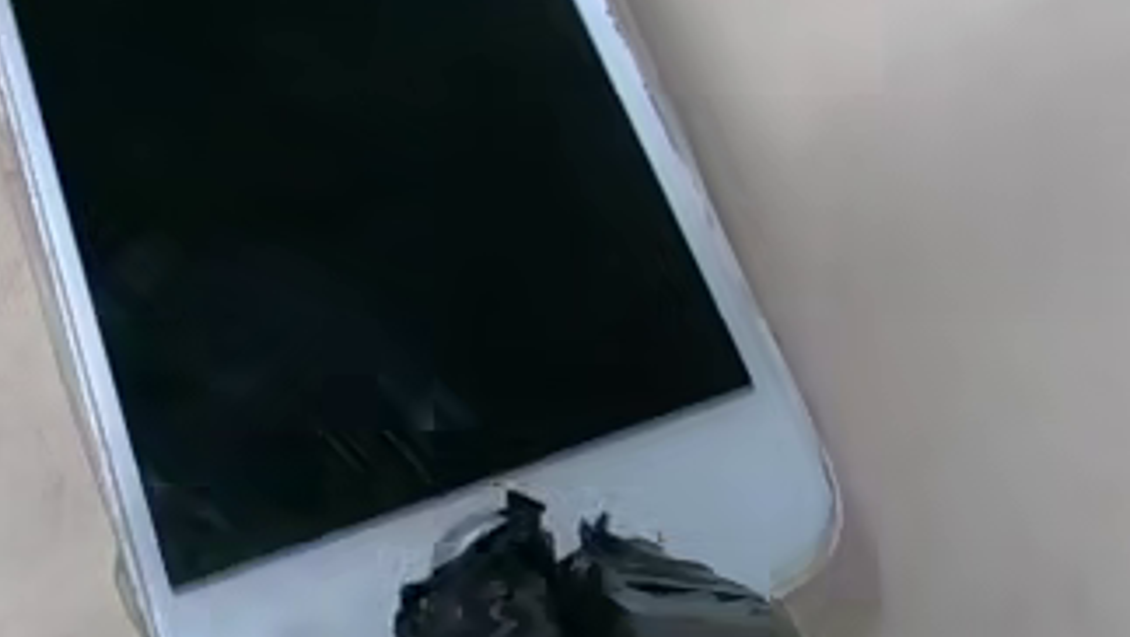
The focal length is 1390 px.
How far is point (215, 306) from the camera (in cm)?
12.2
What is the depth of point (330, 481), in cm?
11.5
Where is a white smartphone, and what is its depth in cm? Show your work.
Location: (383, 257)
Edge pixels: (38, 263), (635, 51)
Size in pixels = sqrt((635 - 38)^2 + (263 - 51)^2) = 634 px
Actual size ≈ 5.9 cm
Depth = focal length * actual size / size in pixels = 1390 * 5.9 / 634 = 12.9 cm
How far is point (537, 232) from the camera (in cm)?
12.4
